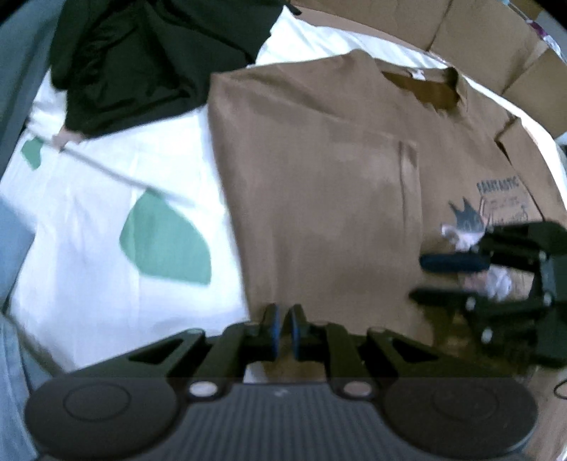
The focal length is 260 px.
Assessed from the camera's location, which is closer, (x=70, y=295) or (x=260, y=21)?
(x=70, y=295)

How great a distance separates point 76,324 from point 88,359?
27 mm

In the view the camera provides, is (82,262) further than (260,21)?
No

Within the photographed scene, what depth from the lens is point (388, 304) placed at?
169mm

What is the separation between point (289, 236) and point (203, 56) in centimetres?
18.3

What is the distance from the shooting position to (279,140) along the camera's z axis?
0.615 feet

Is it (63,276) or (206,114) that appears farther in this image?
(206,114)

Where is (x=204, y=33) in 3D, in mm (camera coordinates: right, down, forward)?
(-75, -197, 185)

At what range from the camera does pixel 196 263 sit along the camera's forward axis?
0.541 feet

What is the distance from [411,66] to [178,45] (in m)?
0.314

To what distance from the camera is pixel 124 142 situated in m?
0.178

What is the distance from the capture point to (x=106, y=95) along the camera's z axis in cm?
18.1

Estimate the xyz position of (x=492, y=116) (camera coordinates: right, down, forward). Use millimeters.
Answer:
(332, -193, 278)

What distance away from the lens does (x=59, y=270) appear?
0.470 ft

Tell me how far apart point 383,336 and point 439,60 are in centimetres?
49.9

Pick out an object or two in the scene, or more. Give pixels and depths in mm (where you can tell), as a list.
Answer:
- cardboard boxes (478,35)
- white bed sheet (106,284): 151 mm
- neckline (425,89): 257 mm

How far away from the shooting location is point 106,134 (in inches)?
7.00

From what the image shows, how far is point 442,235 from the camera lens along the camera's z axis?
0.638 feet
